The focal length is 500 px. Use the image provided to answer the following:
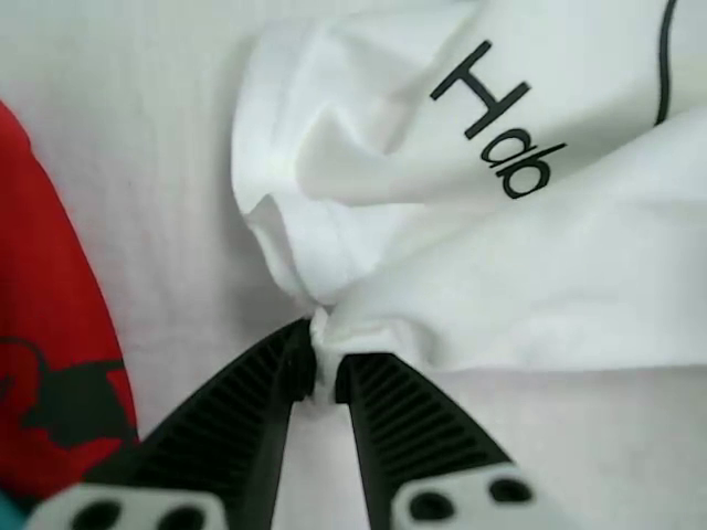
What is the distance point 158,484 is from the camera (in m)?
0.077

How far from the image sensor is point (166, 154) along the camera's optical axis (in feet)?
0.481

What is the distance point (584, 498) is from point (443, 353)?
57 mm

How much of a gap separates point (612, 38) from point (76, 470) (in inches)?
7.18

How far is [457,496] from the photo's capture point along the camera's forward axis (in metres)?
0.074

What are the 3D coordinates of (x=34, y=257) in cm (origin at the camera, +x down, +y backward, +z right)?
(0.0, -14.0, -8.5)

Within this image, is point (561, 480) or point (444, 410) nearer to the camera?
point (444, 410)

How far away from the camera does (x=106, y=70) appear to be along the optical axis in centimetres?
14.7

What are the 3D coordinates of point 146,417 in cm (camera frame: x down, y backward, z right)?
(4.7, -14.9, -5.8)

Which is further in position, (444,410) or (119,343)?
(119,343)

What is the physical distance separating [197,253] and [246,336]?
0.028m

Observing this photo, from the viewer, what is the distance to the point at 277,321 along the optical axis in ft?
0.473

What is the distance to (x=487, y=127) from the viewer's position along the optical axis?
0.129 meters

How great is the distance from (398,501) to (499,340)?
66 mm

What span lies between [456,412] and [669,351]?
68mm

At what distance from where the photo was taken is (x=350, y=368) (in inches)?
4.57

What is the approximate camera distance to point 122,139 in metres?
0.148

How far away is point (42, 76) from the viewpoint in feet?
0.492

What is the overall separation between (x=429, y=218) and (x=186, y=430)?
0.077m

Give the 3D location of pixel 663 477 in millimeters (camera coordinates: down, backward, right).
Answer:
(58, -134, 86)
